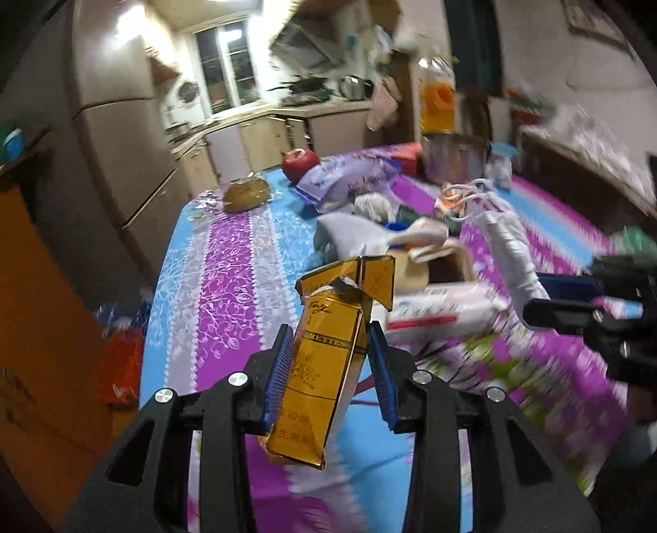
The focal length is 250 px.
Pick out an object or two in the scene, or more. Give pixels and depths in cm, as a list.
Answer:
- bench (230, 262): 33.5 cm

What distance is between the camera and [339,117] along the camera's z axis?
1.384 meters

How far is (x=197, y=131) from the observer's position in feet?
7.506

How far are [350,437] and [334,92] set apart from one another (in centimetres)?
221.0

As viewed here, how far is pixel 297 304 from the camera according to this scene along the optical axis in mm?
263

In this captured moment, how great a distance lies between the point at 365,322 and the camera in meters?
0.102

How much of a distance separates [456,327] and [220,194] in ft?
1.557

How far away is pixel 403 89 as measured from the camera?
1.152 metres

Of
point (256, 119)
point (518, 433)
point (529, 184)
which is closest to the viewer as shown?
point (518, 433)

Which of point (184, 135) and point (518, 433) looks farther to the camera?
point (184, 135)

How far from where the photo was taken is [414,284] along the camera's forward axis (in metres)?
0.229

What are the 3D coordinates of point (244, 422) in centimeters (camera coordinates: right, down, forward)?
(-2.6, 4.6, 6.3)

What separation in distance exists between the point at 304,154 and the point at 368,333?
17.92 inches

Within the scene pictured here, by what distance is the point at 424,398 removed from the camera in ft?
0.222

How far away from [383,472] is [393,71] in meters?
1.680

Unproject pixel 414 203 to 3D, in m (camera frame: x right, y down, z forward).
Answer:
(0.138, -0.111, 0.389)

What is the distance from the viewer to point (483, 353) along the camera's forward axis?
0.188 meters

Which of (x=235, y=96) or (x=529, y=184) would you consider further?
(x=235, y=96)
